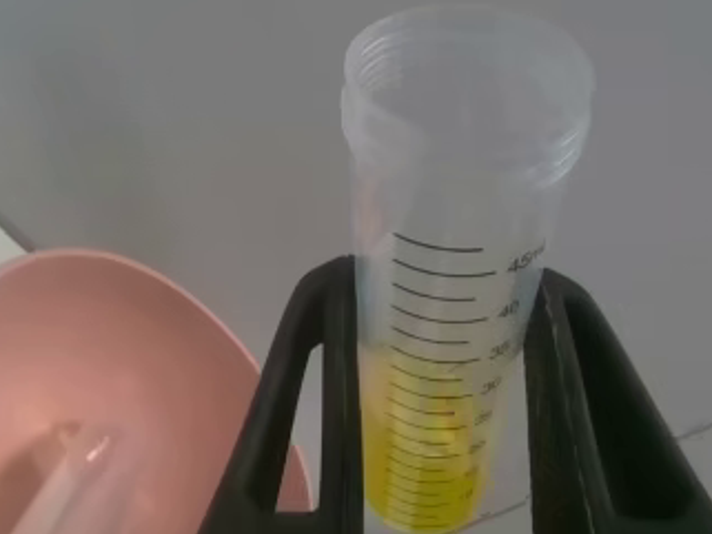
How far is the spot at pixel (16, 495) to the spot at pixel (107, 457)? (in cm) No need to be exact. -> 3 centimeters.
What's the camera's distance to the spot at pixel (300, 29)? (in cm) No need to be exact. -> 27 centimeters.
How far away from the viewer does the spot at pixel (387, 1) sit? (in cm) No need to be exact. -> 26 centimeters.
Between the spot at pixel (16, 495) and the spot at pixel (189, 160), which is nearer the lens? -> The spot at pixel (16, 495).
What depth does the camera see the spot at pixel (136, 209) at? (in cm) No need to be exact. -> 31 centimeters.
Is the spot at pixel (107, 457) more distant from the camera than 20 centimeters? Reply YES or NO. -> YES.
